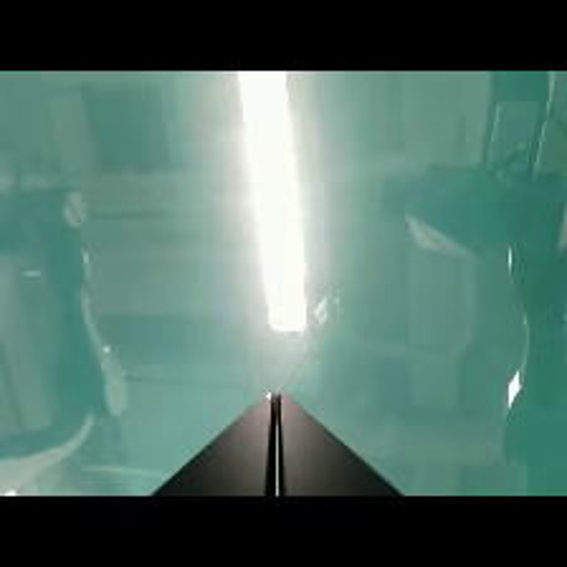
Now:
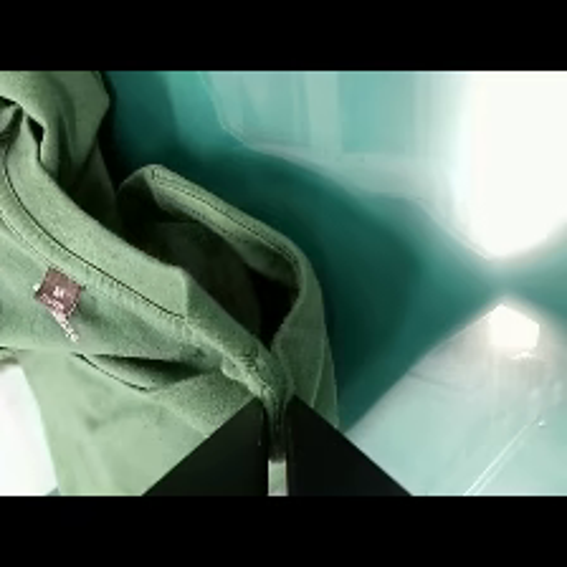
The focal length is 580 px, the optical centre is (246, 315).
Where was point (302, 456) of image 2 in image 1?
on the gripper
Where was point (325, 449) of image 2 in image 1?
on the gripper
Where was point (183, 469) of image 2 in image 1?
on the gripper
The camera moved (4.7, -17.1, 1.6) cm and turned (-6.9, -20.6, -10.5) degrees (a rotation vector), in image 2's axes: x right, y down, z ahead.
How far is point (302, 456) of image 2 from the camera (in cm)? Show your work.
Match in image 1: it moves with the camera, so can't triangulate
Depth by eye ~ 14.7 cm
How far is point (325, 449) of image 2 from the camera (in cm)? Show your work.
Match in image 1: it moves with the camera, so can't triangulate
Depth by eye ~ 14.9 cm
